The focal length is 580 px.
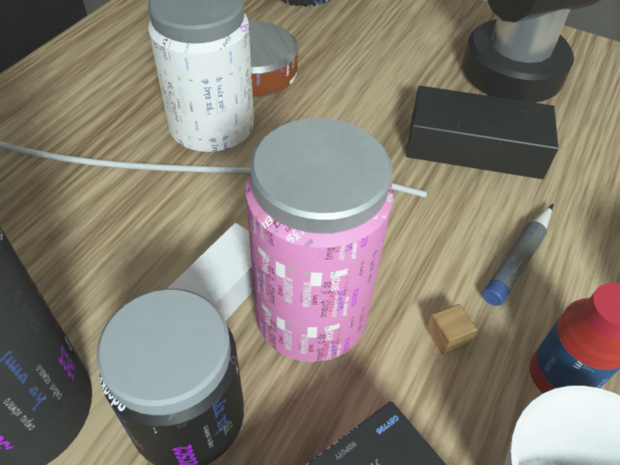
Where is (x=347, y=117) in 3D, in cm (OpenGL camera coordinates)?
(3.6, 10.9, -55.3)

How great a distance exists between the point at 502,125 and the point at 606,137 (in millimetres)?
126

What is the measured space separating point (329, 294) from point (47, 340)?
0.15 metres

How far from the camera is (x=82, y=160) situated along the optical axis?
0.50 metres

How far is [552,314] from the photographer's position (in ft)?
1.39

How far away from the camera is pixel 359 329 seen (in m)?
0.38

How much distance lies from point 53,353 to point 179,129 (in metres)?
0.24

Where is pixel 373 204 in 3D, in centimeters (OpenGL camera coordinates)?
(3.1, 1.4, -28.5)

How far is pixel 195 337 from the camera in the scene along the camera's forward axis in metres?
0.29

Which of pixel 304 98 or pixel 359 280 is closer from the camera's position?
pixel 359 280

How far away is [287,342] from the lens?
14.72 inches

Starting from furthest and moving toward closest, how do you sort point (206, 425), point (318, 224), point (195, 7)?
point (195, 7) → point (206, 425) → point (318, 224)

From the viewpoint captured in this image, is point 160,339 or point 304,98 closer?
point 160,339

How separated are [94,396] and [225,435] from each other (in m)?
0.10

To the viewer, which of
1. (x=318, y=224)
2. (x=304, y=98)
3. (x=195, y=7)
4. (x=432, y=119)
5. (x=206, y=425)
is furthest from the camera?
(x=304, y=98)

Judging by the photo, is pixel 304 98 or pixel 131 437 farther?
pixel 304 98

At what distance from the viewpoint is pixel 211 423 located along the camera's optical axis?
0.31 meters

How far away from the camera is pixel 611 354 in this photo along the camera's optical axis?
33.1 cm

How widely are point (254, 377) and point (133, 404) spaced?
0.12 meters

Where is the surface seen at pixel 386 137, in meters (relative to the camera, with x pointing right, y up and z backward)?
(0.070, 0.087, -0.538)

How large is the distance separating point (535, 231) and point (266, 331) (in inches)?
8.81

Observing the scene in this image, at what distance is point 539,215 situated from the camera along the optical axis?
18.47 inches

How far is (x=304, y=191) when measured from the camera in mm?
286
